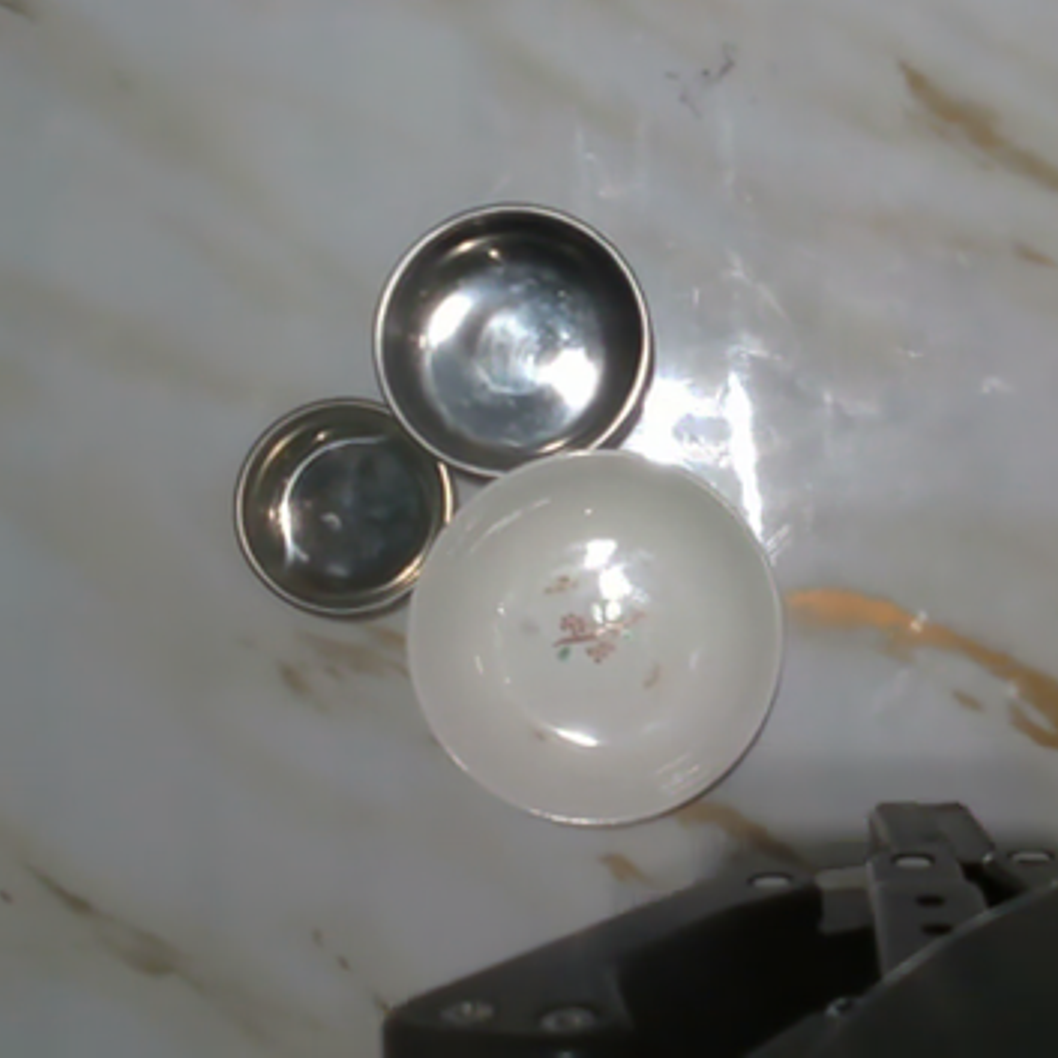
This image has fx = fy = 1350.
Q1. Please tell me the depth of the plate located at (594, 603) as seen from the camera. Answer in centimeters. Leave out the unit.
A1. 38.2

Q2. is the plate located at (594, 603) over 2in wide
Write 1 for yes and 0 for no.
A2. 1

